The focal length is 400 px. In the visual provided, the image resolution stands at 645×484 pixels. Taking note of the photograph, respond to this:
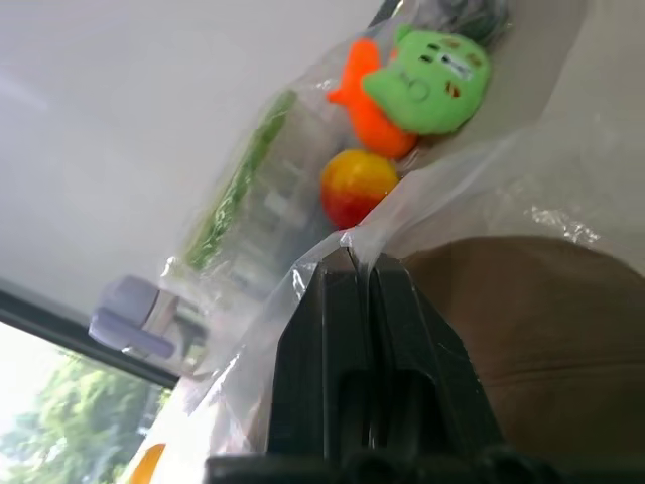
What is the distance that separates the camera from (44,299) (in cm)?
82.5

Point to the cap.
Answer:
(524, 333)

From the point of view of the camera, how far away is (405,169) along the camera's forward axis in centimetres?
36.0

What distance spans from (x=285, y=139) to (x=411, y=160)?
4.62 inches

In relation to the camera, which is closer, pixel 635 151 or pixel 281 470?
pixel 281 470

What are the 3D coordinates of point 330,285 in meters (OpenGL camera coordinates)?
(0.002, -0.008, -0.076)

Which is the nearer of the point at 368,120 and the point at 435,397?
the point at 435,397

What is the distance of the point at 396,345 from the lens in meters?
0.066

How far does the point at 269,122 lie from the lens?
1.205ft

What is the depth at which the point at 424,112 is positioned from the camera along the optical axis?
1.015 feet

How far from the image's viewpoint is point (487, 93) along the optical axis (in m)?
0.314

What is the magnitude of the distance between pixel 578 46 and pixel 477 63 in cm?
8.3

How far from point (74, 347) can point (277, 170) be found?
74.6 cm

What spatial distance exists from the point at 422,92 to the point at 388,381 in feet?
0.934

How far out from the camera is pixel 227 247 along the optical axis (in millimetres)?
334

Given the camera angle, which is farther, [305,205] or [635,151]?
[305,205]

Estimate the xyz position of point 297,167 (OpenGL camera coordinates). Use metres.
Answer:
(-0.023, 0.071, -0.377)

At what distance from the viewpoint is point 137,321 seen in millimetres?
339
